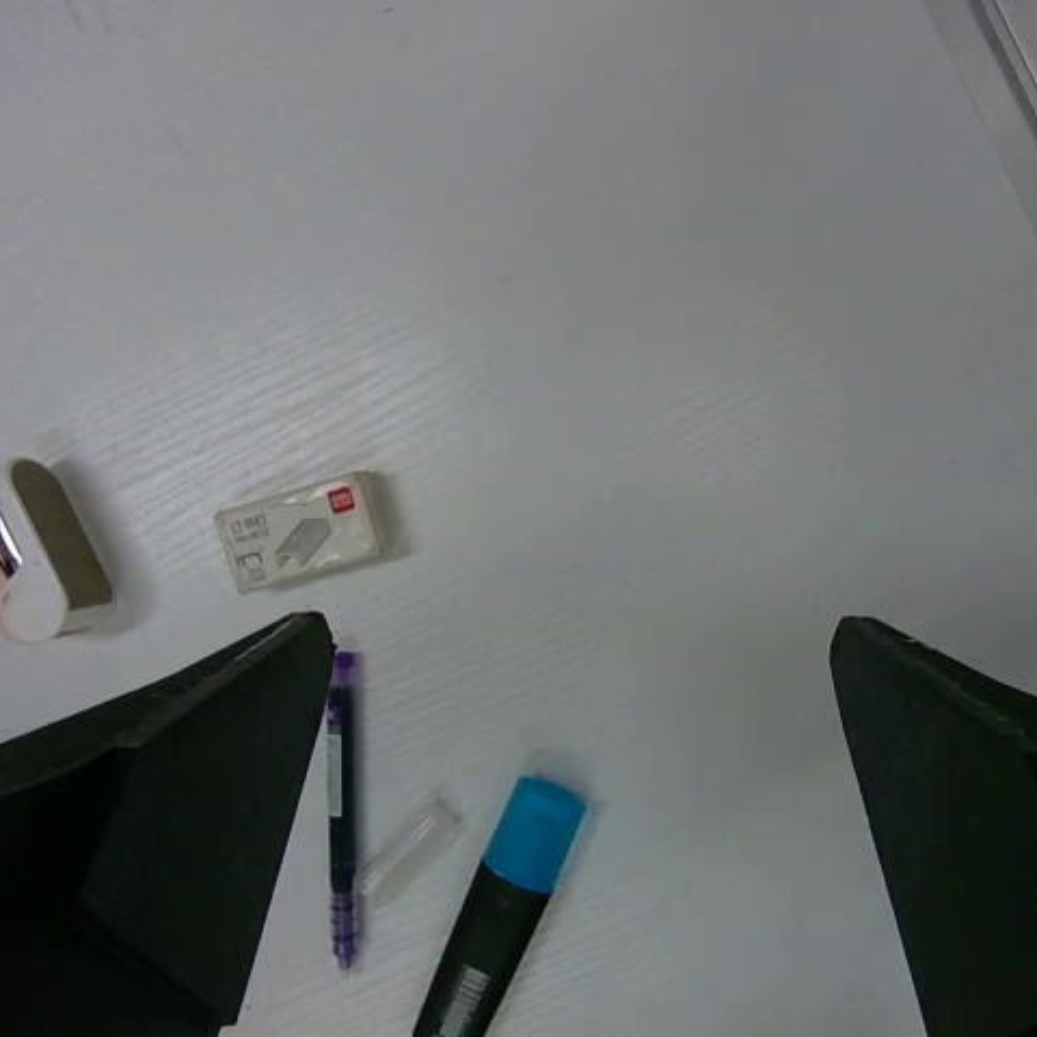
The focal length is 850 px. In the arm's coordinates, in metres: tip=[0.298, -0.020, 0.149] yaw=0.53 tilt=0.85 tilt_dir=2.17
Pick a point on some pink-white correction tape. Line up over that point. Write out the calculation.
Pink-white correction tape: pixel (20, 551)
Where the gripper would land: (617, 571)
Gap right in the image ≈ -0.205 m
Gap up in the image ≈ 0.008 m
Image right, in the arm's axes = (cos(yaw), sin(yaw)) = (cos(0.53), sin(0.53)) = (0.863, 0.506)
Image up, in the arm's axes = (-sin(yaw), cos(yaw)) = (-0.506, 0.863)
Move = gap right * image right + gap up * image up = -0.205 * (0.863, 0.506) + 0.008 * (-0.506, 0.863) = (-0.181, -0.097) m
New position = tip + move = (0.298, -0.020) + (-0.181, -0.097) = (0.117, -0.117) m
Distance to move = sqrt((-0.181)^2 + (-0.097)^2) = 0.205 m
Lined up before the move (within 0.02 m)? 0.205 >= 0.02, so no
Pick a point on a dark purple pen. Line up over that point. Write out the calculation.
Dark purple pen: pixel (342, 800)
Where the gripper would land: (617, 571)
Gap right in the image ≈ -0.098 m
Gap up in the image ≈ -0.083 m
Image right, in the arm's axes = (cos(yaw), sin(yaw)) = (cos(0.53), sin(0.53)) = (0.863, 0.506)
Image up, in the arm's axes = (-sin(yaw), cos(yaw)) = (-0.506, 0.863)
Move = gap right * image right + gap up * image up = -0.098 * (0.863, 0.506) + (-0.083) * (-0.506, 0.863) = (-0.043, -0.121) m
New position = tip + move = (0.298, -0.020) + (-0.043, -0.121) = (0.255, -0.141) m
Distance to move = sqrt((-0.043)^2 + (-0.121)^2) = 0.128 m
Lined up before the move (within 0.02 m)? 0.128 >= 0.02, so no
